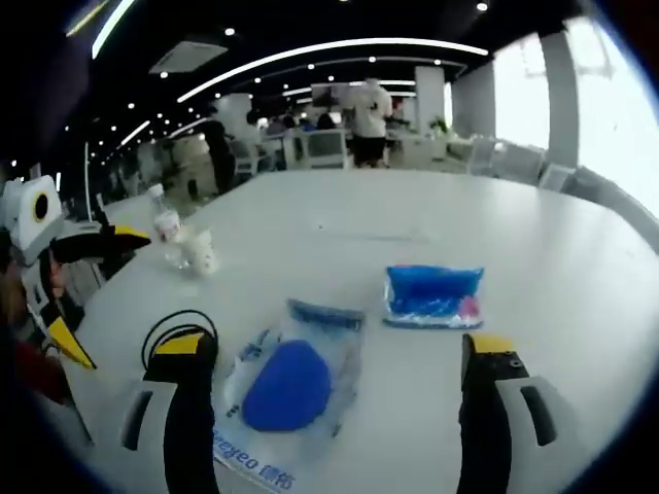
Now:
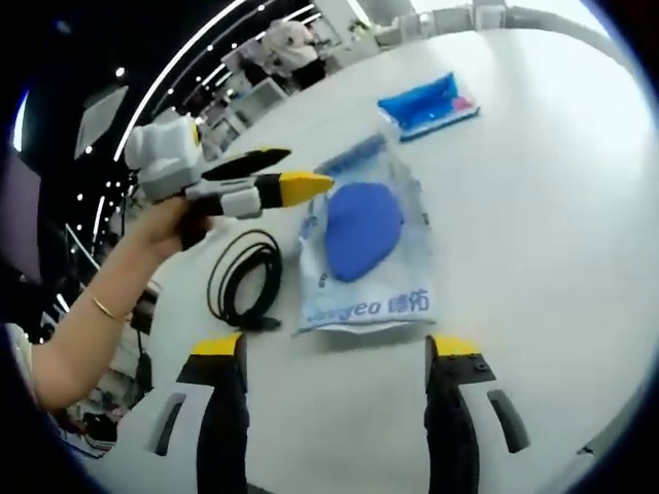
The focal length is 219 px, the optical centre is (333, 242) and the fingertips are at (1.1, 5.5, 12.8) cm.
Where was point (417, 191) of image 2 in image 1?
[348, 402]
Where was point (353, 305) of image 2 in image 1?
[239, 450]
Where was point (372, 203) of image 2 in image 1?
[307, 380]
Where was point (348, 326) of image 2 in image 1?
[227, 462]
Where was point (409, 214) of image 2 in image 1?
[329, 412]
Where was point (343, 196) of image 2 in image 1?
[290, 351]
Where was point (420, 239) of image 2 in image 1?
[320, 441]
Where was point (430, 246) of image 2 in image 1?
[323, 453]
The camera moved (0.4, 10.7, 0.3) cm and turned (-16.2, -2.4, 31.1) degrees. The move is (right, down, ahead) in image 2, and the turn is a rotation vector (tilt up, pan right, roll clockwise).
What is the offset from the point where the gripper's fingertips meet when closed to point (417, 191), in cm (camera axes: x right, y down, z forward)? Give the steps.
In image 1: (348, 402)
Lens distortion: too large to triangulate
Depth ≈ 17.5 cm
Right of the camera ≈ 7.2 cm
Down from the camera ≈ -4.4 cm
Offset = (right, down, depth) − fingertips = (7.2, -4.4, 17.5) − (1.1, 5.5, 12.8) = (6.1, -9.9, 4.7) cm
Between the fingers? no
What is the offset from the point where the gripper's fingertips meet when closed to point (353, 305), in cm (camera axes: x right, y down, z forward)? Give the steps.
In image 1: (239, 450)
Lens distortion: too large to triangulate
Depth ≈ 15.1 cm
Right of the camera = (x − centre x) × depth / focal length = (353 − 333) × 15.1 / 219 = 1.4 cm
Down from the camera = (y − centre y) × depth / focal length = (305 − 242) × 15.1 / 219 = 4.3 cm
Offset = (right, down, depth) − fingertips = (1.4, 4.3, 15.1) − (1.1, 5.5, 12.8) = (0.3, -1.2, 2.3) cm
Between the fingers? no
